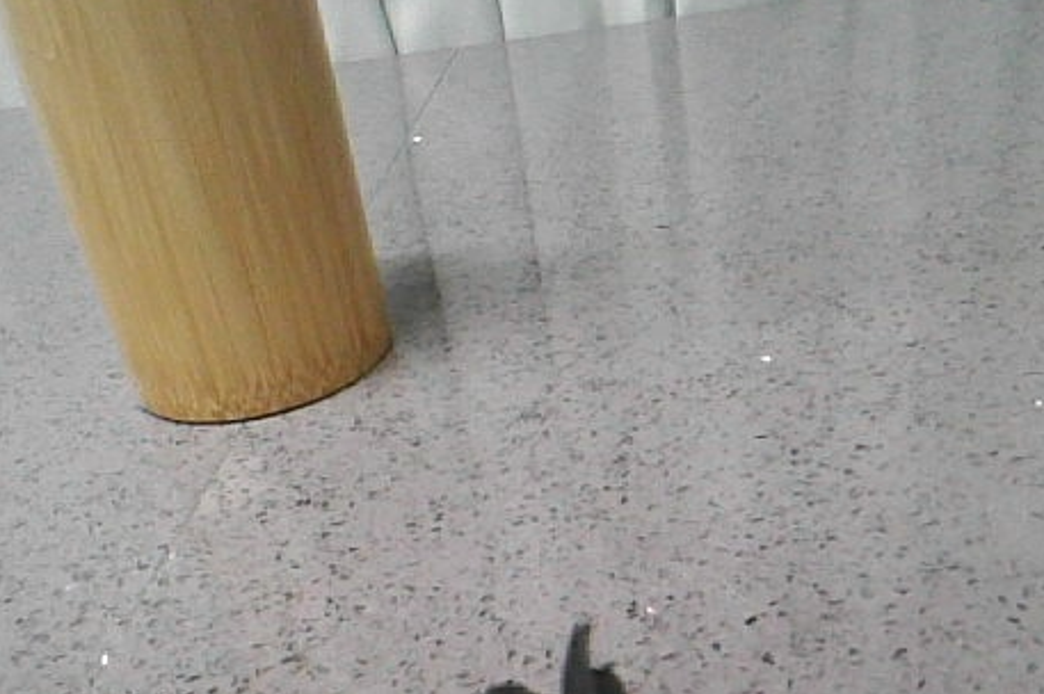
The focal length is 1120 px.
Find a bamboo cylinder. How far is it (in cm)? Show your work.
Pixel: (211, 170)
Edge pixels: (60, 191), (345, 126)
Span in the image = √((345 - 60)² + (191 - 126)²) = 292 px
True span ≈ 7.8 cm
Distance = focal length · true span / span in the image = 1120 · 7.8 / 292 = 29.9 cm
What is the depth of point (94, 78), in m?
0.275
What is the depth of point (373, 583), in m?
0.249
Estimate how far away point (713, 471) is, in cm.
26.6
